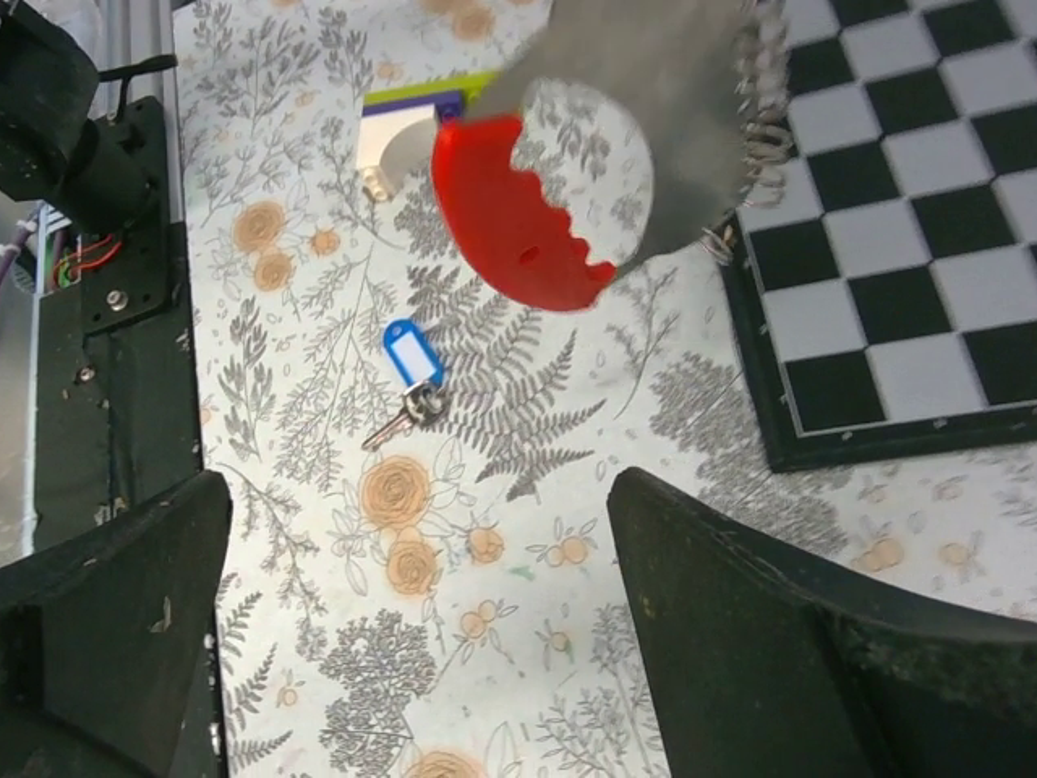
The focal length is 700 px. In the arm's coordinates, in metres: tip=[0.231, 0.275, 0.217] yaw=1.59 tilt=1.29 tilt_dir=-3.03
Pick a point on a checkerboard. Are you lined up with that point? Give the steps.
Checkerboard: pixel (914, 279)
Going straight down, the gripper lands at: (554, 601)
Offset right in the picture ≈ 0.176 m
Offset up in the picture ≈ 0.131 m
Picture right, in the arm's axes = (cos(yaw), sin(yaw)) = (cos(1.59), sin(1.59)) = (-0.019, 1.000)
Picture up, in the arm's axes = (-sin(yaw), cos(yaw)) = (-1.000, -0.019)
Move = offset right × picture right + offset up × picture up = 0.176 × (-0.019, 1.000) + 0.131 × (-1.000, -0.019) = (-0.134, 0.174) m
New position = tip + move = (0.231, 0.275) + (-0.134, 0.174) = (0.097, 0.449) m
Distance to move = √((-0.134)² + 0.174²) = 0.220 m
Lined up (within 0.02 m)? 0.220 ≥ 0.02, so no
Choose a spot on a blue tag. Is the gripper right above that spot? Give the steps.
Blue tag: pixel (409, 349)
Going straight down, the gripper lands at: (554, 601)
Offset right in the picture ≈ -0.070 m
Offset up in the picture ≈ 0.140 m
Picture right, in the arm's axes = (cos(yaw), sin(yaw)) = (cos(1.59), sin(1.59)) = (-0.019, 1.000)
Picture up, in the arm's axes = (-sin(yaw), cos(yaw)) = (-1.000, -0.019)
Move = offset right × picture right + offset up × picture up = -0.070 × (-0.019, 1.000) + 0.140 × (-1.000, -0.019) = (-0.139, -0.073) m
New position = tip + move = (0.231, 0.275) + (-0.139, -0.073) = (0.092, 0.202) m
Distance to move = √((-0.139)² + (-0.073)²) = 0.157 m
Lined up (within 0.02 m)? 0.157 ≥ 0.02, so no
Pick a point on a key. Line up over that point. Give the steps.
Key: pixel (423, 397)
Going straight down, the gripper lands at: (554, 601)
Offset right in the picture ≈ -0.063 m
Offset up in the picture ≈ 0.111 m
Picture right, in the arm's axes = (cos(yaw), sin(yaw)) = (cos(1.59), sin(1.59)) = (-0.019, 1.000)
Picture up, in the arm's axes = (-sin(yaw), cos(yaw)) = (-1.000, -0.019)
Move = offset right × picture right + offset up × picture up = -0.063 × (-0.019, 1.000) + 0.111 × (-1.000, -0.019) = (-0.110, -0.065) m
New position = tip + move = (0.231, 0.275) + (-0.110, -0.065) = (0.121, 0.210) m
Distance to move = √((-0.110)² + (-0.065)²) = 0.128 m
Already lined up (within 0.02 m)? 0.128 ≥ 0.02, so no
